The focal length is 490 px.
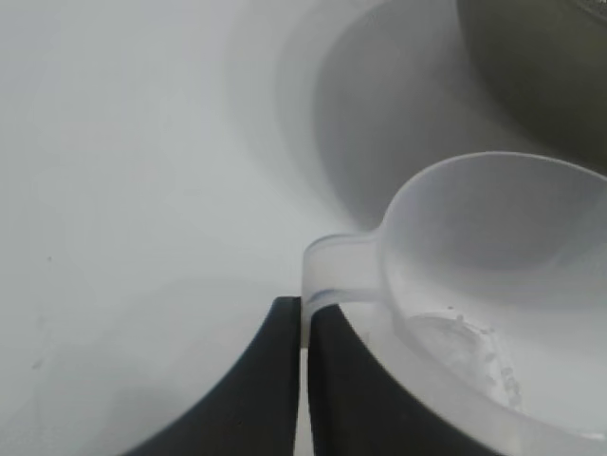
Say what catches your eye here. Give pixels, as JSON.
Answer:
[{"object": "scoop", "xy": [493, 247]}]

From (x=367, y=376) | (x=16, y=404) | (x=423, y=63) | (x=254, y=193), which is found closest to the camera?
(x=367, y=376)

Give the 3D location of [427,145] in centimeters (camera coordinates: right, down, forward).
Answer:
(6.3, -3.7, 26.2)

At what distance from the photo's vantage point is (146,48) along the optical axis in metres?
0.29

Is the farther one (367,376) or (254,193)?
(254,193)

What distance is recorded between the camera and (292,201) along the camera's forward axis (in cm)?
23.7

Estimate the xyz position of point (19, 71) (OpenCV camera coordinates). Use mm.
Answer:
(-161, -80, 275)

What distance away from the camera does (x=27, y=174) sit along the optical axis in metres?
0.24

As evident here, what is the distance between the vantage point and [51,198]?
0.23 m

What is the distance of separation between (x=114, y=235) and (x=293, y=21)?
0.18 metres

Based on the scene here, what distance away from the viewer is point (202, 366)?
18.9 cm

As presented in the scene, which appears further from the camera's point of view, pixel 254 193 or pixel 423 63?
pixel 423 63

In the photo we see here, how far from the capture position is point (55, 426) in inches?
6.87

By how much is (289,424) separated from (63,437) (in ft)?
0.46

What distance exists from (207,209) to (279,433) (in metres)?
0.17

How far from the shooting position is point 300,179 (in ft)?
0.81

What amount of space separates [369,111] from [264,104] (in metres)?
0.06

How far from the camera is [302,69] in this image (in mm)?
293
